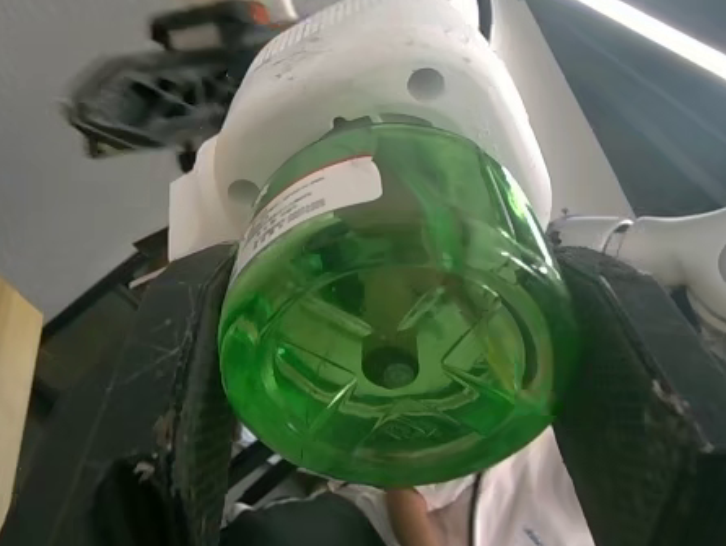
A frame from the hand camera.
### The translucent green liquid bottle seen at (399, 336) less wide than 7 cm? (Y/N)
Y.

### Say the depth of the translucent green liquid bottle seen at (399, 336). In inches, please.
3.0 in.

